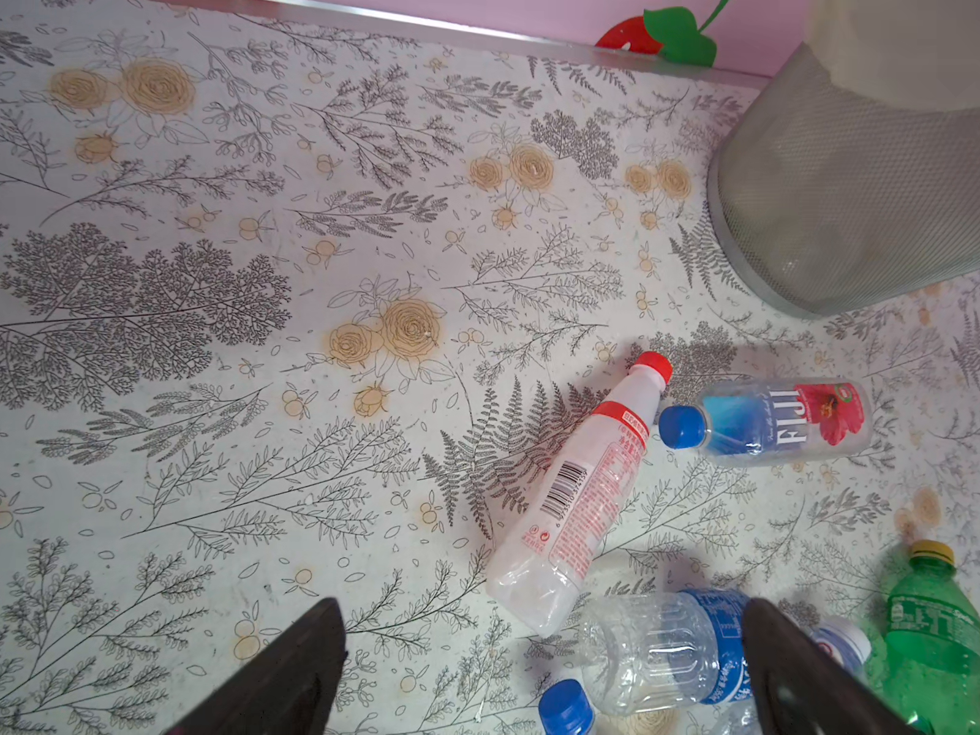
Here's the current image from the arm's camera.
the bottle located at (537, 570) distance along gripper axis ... 100 mm
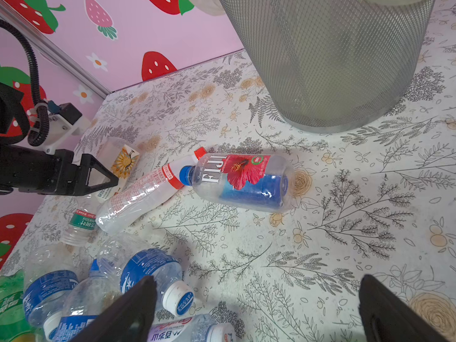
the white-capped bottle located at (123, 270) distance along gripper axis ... 121 mm
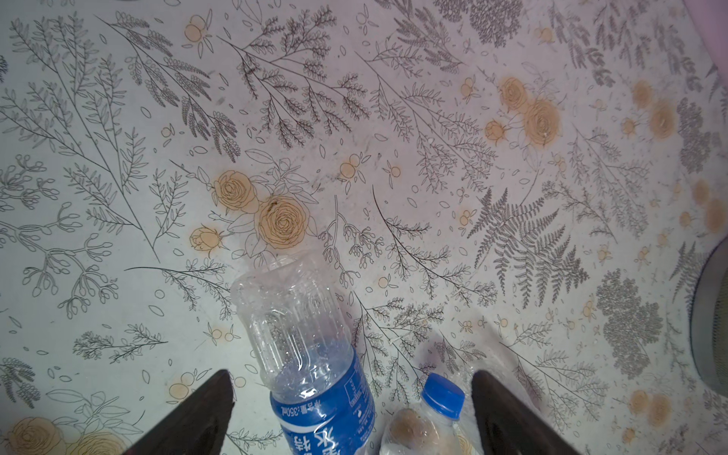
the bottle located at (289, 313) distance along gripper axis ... 93 mm
